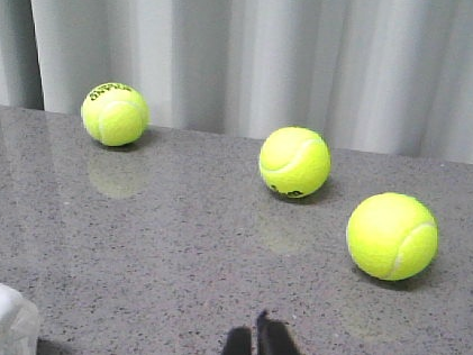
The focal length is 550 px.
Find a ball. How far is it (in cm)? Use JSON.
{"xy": [392, 237], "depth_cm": 39.5}
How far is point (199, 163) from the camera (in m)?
0.584
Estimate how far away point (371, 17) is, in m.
0.589
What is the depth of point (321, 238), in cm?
47.3
